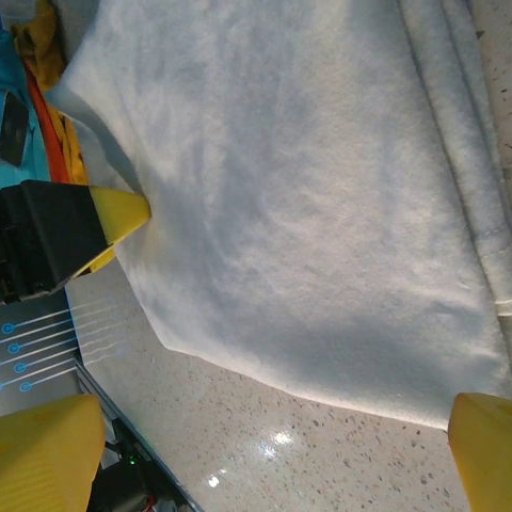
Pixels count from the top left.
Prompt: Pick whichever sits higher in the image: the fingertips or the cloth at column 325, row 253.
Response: The cloth at column 325, row 253 is higher in the image.

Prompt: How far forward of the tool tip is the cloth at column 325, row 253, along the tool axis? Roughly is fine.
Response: 7 centimetres in the pointing direction.

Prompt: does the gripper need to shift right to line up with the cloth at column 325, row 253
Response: Yes.

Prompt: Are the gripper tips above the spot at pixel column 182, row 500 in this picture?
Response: Yes.

